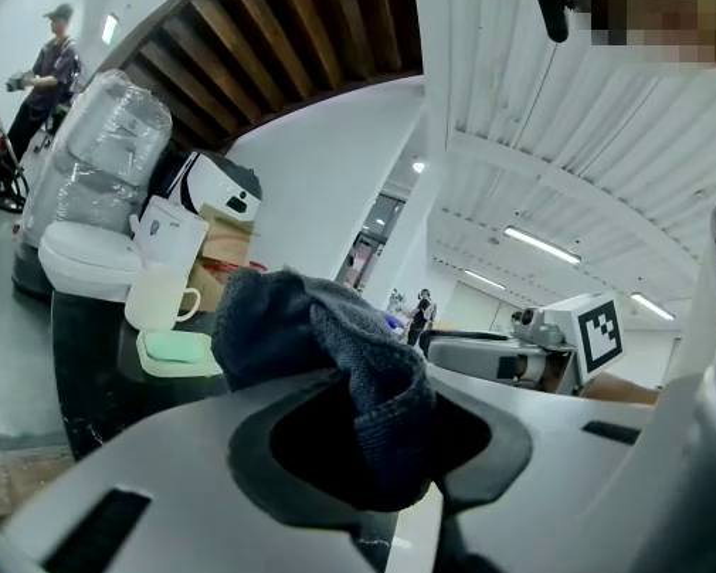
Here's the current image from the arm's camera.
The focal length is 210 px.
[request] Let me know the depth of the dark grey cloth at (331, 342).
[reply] The camera is 9 centimeters from the dark grey cloth at (331, 342).
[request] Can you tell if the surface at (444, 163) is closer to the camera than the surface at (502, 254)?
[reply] yes
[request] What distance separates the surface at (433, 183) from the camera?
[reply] Around 202 centimeters.
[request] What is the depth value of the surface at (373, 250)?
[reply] Its depth is about 674 centimeters.
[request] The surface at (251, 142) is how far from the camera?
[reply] Roughly 164 centimeters from the viewpoint.
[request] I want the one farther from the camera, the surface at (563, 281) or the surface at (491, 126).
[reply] the surface at (563, 281)
